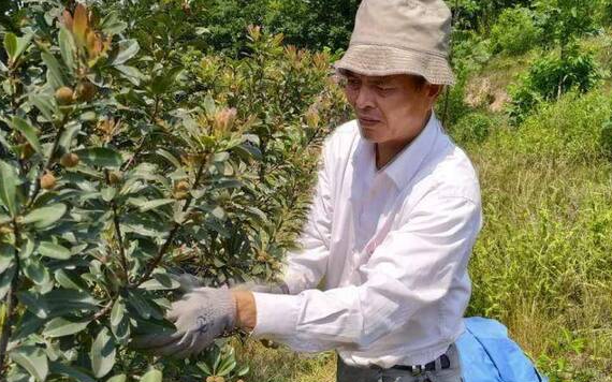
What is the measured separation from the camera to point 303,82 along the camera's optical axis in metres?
3.25

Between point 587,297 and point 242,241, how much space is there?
2.52 meters

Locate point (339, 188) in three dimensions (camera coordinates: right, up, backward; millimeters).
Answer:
(98, 8, -1963)

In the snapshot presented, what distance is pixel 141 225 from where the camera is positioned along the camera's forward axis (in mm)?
1052

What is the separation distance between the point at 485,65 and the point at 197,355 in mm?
9780

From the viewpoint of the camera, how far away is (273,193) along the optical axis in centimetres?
210

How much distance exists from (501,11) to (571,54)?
19.6 ft

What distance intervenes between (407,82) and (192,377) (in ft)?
2.81

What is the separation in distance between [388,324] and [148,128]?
68cm

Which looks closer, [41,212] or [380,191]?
[41,212]

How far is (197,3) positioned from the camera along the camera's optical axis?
76.1 inches

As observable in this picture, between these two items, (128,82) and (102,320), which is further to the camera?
(128,82)

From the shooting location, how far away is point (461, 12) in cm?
1273

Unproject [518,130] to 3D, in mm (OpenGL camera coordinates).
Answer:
(2159, 618, -6867)

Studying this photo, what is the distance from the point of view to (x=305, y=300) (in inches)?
58.5

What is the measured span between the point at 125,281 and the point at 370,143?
3.40 ft

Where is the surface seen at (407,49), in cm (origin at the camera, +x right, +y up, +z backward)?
(24, 34, -161)

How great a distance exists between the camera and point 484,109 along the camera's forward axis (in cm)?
891

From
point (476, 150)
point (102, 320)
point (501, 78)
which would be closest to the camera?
point (102, 320)

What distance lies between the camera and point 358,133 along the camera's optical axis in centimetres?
202

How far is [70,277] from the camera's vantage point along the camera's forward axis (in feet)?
3.20

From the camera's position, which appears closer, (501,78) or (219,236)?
(219,236)

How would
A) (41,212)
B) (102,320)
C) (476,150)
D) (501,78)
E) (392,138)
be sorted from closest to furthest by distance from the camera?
1. (41,212)
2. (102,320)
3. (392,138)
4. (476,150)
5. (501,78)
